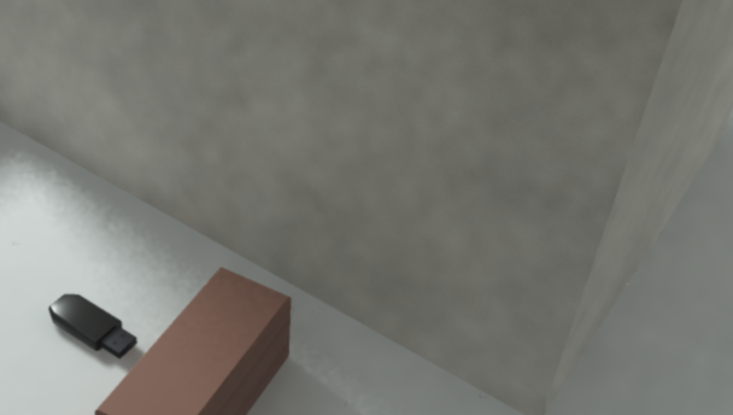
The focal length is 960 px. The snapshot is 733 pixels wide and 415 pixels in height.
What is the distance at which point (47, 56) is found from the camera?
493 mm

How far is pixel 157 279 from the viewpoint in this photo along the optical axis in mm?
477

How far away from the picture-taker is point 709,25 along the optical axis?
14.11 inches

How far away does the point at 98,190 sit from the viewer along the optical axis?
1.710 ft

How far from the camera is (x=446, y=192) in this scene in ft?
1.27

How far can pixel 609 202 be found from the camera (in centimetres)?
34.4

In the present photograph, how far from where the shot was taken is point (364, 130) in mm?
393

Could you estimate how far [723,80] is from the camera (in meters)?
0.48

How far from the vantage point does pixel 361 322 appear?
0.47 m
